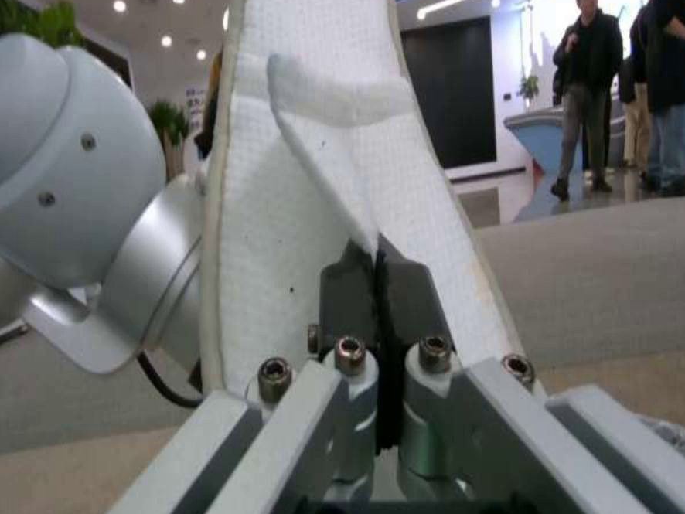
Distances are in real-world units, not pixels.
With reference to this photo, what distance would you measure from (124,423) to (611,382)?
60.54 inches

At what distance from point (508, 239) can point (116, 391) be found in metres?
2.507

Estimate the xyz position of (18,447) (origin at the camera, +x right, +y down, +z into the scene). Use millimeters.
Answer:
(-1117, 493, 1233)

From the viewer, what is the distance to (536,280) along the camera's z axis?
72.57 inches

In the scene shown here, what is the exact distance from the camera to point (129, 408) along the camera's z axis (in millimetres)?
1367

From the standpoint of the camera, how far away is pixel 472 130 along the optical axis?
5294 mm

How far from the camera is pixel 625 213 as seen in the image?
8.922 ft

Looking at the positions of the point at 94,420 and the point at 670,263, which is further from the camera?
the point at 670,263

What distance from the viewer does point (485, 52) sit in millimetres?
5303

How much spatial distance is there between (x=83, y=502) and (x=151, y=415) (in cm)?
31.7

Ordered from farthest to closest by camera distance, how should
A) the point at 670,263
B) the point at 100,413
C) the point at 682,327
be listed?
1. the point at 670,263
2. the point at 100,413
3. the point at 682,327

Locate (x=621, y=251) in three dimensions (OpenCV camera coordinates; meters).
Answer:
(1.523, -0.022, 2.028)

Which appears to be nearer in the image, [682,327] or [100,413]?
[682,327]

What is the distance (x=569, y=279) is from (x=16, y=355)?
2431 mm

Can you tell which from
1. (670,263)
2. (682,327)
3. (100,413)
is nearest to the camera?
(682,327)

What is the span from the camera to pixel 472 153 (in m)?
5.301

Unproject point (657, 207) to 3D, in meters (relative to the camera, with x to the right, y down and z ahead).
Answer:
(2.235, -0.264, 2.643)

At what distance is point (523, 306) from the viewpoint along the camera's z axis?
1579 mm

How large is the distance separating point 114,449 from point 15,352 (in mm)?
659

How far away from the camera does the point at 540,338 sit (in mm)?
1305

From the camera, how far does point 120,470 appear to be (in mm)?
1077

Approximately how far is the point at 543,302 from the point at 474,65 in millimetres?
4489
